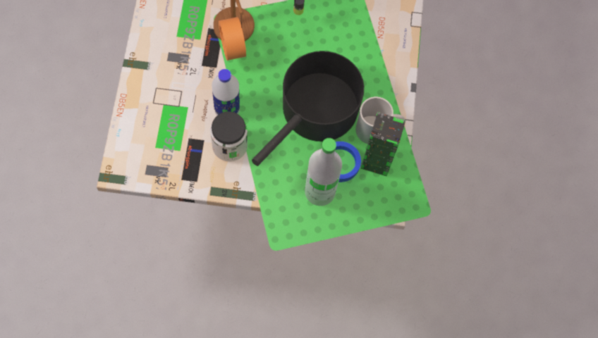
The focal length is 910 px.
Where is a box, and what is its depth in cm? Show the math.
Location: (383, 144)
Opposite edges: (368, 140), (396, 148)
Span in pixels = sqrt((396 - 368)**2 + (148 - 140)**2) = 29 px
True span ~ 6.6 cm
Depth = focal length * true span / span in pixels = 910 * 6.6 / 29 = 207.1 cm
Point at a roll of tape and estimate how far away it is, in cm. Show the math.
Location: (232, 39)
Opposite edges: (228, 19), (236, 58)
Span in pixels = sqrt((236 - 228)**2 + (58 - 19)**2) = 40 px
True span ~ 9.6 cm
Depth = focal length * true span / span in pixels = 910 * 9.6 / 40 = 218.4 cm
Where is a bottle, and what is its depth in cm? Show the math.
Location: (323, 174)
Opposite edges: (308, 168), (339, 175)
Span in pixels = sqrt((339 - 308)**2 + (175 - 168)**2) = 32 px
True span ~ 7.2 cm
Depth = focal length * true span / span in pixels = 910 * 7.2 / 32 = 204.8 cm
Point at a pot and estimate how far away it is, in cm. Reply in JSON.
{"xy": [318, 98], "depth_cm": 233.0}
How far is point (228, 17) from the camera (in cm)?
239.4
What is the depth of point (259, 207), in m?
2.224
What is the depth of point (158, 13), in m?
2.405
